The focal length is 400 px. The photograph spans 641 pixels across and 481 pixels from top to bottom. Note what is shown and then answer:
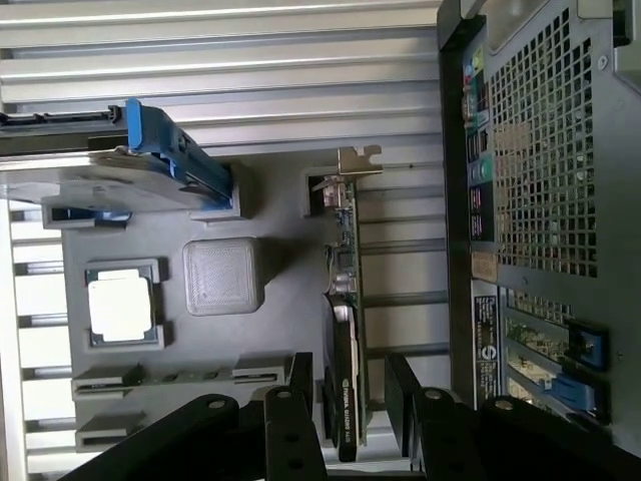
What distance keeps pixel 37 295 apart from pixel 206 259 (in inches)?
9.04

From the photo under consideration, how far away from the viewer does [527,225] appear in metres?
0.202

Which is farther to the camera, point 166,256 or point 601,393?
point 166,256

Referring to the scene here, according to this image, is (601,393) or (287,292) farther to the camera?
(287,292)

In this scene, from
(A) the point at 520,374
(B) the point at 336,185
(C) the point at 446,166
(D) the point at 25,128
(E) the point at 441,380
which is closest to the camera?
(D) the point at 25,128

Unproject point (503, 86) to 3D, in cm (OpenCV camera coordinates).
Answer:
(10.3, -8.9, 22.0)

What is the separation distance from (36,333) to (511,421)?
33.3 cm

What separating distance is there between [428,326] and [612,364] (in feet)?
0.517

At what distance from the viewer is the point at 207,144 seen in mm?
296

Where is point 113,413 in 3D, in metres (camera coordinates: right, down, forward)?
(-0.152, 0.124, 0.287)

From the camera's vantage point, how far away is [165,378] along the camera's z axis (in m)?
0.278

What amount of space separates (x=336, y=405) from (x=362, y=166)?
13.4cm

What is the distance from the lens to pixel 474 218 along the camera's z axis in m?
0.267

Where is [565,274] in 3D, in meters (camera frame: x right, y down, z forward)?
(0.106, 0.012, 0.169)

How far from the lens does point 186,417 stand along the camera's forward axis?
9.2cm

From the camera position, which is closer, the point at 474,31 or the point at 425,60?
the point at 474,31

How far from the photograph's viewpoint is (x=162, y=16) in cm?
29.3

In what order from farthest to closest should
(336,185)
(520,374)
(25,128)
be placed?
(520,374) > (336,185) > (25,128)

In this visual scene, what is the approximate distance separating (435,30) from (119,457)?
0.320 m

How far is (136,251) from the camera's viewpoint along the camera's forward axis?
29.0 cm

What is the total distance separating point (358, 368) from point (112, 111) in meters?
0.166

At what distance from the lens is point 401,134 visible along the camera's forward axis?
29.5cm

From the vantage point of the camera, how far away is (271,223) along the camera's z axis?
0.292 m
